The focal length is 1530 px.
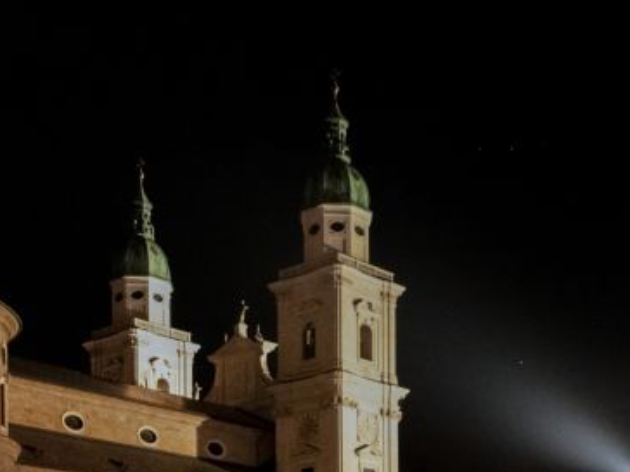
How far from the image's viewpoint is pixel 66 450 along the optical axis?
5753 centimetres

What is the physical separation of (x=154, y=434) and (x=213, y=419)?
501 centimetres

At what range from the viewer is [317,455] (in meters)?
69.7

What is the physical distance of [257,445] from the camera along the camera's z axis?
238ft

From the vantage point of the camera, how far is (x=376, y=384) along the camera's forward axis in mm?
72160

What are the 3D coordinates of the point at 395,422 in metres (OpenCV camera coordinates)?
(3.87, 8.97, 73.08)

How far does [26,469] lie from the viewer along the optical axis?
173ft

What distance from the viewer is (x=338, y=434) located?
2714 inches

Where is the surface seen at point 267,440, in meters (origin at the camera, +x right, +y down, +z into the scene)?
(-2.28, 9.81, 73.28)

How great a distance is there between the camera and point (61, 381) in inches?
2426

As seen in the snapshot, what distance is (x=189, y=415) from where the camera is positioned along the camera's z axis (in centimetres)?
6788

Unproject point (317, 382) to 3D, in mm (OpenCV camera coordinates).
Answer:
(128, 6820, 70703)

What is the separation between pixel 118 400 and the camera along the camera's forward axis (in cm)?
6368
